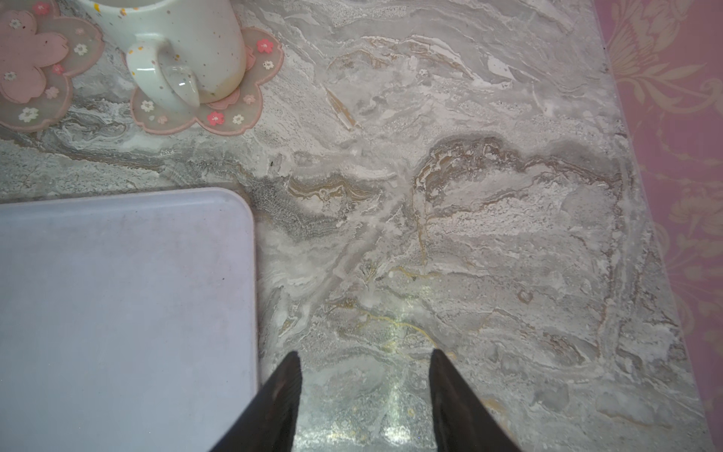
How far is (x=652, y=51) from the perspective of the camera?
319 millimetres

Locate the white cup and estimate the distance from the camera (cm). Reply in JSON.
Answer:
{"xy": [176, 35], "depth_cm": 17.3}

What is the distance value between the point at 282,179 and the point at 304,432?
196 mm

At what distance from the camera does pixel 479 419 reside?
0.208 feet

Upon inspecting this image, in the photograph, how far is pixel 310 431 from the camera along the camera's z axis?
196 mm

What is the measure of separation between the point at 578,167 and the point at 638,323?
5.88 inches

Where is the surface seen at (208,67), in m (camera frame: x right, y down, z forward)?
(-0.125, -0.115, 0.205)

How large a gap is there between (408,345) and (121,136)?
31.6 cm

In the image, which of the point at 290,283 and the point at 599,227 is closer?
the point at 290,283

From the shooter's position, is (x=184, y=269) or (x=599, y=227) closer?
(x=184, y=269)

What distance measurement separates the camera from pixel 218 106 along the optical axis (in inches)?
9.78

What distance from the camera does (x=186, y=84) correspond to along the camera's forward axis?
199 millimetres

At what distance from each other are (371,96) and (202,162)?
0.581 feet

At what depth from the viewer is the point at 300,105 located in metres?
0.26

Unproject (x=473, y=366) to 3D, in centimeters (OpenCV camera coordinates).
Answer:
(9.4, 11.6, 21.6)

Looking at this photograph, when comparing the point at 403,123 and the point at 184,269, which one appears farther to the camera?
the point at 403,123

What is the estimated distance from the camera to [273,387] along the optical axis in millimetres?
75

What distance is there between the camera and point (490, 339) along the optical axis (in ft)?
0.73
